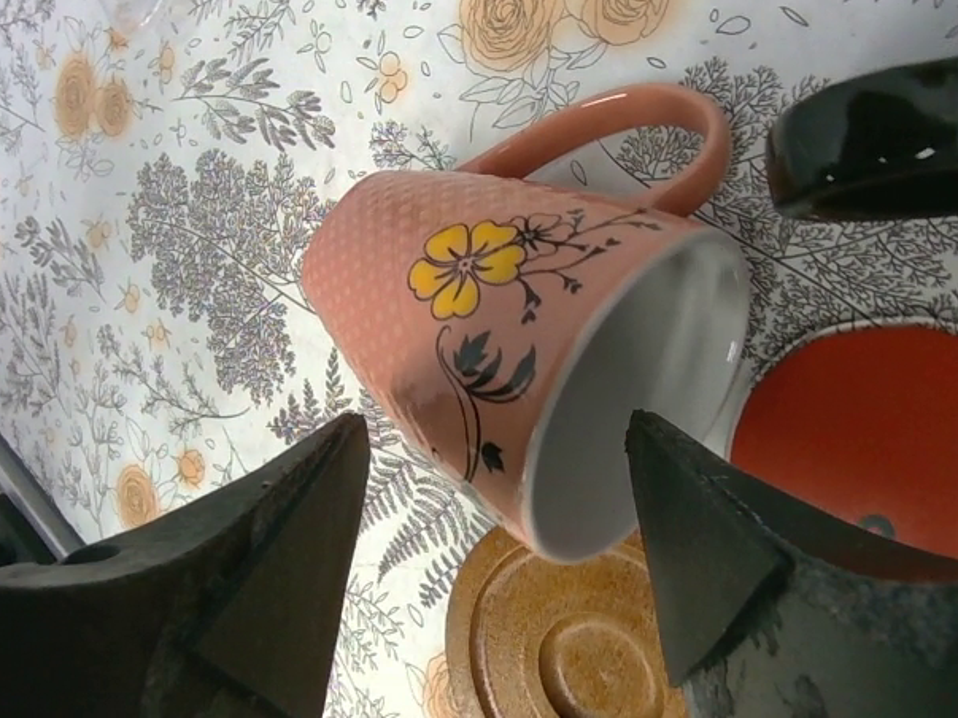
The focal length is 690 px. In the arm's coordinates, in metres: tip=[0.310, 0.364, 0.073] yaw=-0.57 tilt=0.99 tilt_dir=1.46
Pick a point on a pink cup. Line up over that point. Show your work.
Pink cup: pixel (520, 313)
Where the gripper would land: (497, 429)
Gap right in the picture: about 0.015 m
Gap up in the picture: about 0.024 m
Picture right, in the arm's axes = (cos(yaw), sin(yaw)) = (cos(-0.57), sin(-0.57)) = (0.842, -0.540)
Picture up, in the arm's axes = (-sin(yaw), cos(yaw)) = (0.540, 0.842)
Move = gap right * picture right + gap up * picture up = 0.015 * (0.842, -0.540) + 0.024 * (0.540, 0.842) = (0.026, 0.012) m
Target = tip + move = (0.310, 0.364) + (0.026, 0.012) = (0.336, 0.376) m
Distance to move = sqrt(0.026^2 + 0.012^2) = 0.029 m
Already lined up (within 0.02 m)? 0.029 >= 0.02, so no
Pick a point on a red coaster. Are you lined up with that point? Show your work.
Red coaster: pixel (933, 432)
Where the gripper would land: (497, 429)
Gap right in the picture: about 0.078 m
Gap up in the picture: about -0.003 m
Picture right, in the arm's axes = (cos(yaw), sin(yaw)) = (cos(-0.57), sin(-0.57)) = (0.842, -0.540)
Picture up, in the arm's axes = (-sin(yaw), cos(yaw)) = (0.540, 0.842)
Move = gap right * picture right + gap up * picture up = 0.078 * (0.842, -0.540) + (-0.003) * (0.540, 0.842) = (0.064, -0.045) m
Target = tip + move = (0.310, 0.364) + (0.064, -0.045) = (0.374, 0.319) m
Distance to move = sqrt(0.064^2 + (-0.045)^2) = 0.078 m
Lined up (within 0.02 m)? 0.078 >= 0.02, so no
